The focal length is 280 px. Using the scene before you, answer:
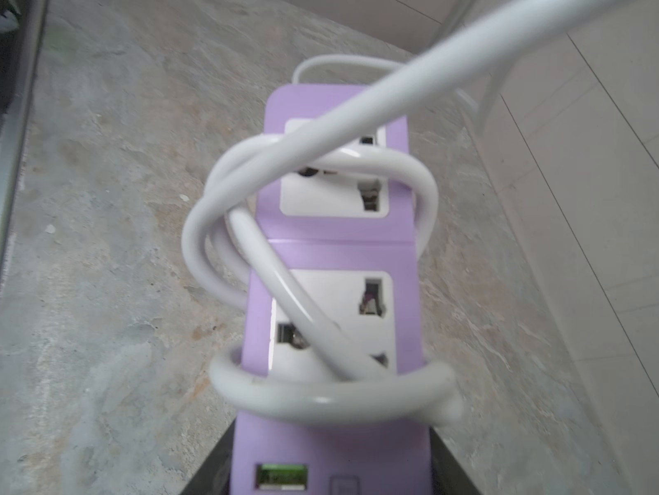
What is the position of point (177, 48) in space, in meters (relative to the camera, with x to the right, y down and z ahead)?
(-0.211, -0.257, 0.398)

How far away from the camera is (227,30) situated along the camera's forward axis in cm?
46.0

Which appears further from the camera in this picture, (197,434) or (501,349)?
(501,349)

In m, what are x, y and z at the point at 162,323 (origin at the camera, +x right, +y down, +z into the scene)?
(-0.151, 0.064, 0.247)

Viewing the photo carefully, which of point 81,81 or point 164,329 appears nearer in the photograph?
point 164,329

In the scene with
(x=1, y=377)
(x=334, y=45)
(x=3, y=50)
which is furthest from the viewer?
(x=334, y=45)

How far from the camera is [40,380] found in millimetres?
198

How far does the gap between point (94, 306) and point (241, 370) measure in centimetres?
24.0

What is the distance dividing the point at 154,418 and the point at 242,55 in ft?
1.545

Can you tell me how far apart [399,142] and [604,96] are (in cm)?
58.3

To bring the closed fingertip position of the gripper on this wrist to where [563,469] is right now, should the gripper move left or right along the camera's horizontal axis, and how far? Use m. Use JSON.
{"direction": "right", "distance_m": 0.322}

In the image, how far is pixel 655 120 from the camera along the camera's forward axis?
0.408 metres

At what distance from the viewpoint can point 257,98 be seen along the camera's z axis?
423mm

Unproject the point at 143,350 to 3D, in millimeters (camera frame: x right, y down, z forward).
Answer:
(-159, 82, 232)

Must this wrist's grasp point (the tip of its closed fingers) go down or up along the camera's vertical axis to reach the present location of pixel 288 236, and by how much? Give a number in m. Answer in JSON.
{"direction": "up", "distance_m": 0.058}

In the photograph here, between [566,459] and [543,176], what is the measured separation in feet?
1.400

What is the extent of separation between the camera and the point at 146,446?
20.6cm

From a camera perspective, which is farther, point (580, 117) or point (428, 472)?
point (580, 117)

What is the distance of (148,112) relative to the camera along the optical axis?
13.16 inches

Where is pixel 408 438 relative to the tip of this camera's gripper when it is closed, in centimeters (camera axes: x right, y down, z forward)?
(1.9, -1.1, -2.6)

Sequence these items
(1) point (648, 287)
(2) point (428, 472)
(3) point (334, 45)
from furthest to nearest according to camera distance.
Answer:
(3) point (334, 45) → (1) point (648, 287) → (2) point (428, 472)

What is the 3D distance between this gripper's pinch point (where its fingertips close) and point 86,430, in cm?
22.0

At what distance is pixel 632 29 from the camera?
433 millimetres

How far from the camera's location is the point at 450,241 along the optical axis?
47.3 centimetres

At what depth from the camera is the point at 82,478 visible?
0.186 metres

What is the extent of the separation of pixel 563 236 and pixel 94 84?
2.351ft

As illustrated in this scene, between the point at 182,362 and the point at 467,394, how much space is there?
340 mm
